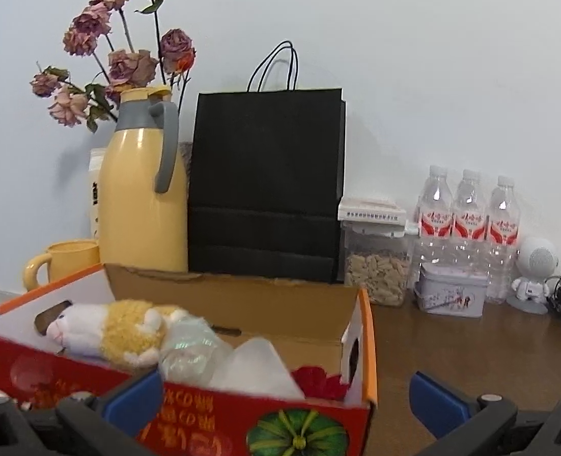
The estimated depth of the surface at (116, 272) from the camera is forty-five centimetres.
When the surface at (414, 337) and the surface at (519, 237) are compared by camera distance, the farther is the surface at (519, 237).
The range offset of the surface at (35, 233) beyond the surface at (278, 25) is twenty-one centimetres.
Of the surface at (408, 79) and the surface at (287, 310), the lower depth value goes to the surface at (287, 310).
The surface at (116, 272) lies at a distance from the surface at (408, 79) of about fifty-seven centimetres.
